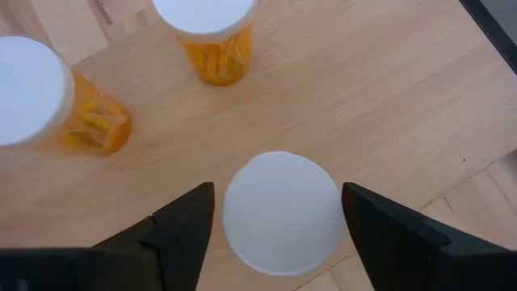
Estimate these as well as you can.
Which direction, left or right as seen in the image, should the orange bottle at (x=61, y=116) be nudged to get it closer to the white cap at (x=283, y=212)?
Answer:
right
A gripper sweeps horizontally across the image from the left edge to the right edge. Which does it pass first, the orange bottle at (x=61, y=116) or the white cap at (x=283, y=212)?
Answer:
the orange bottle
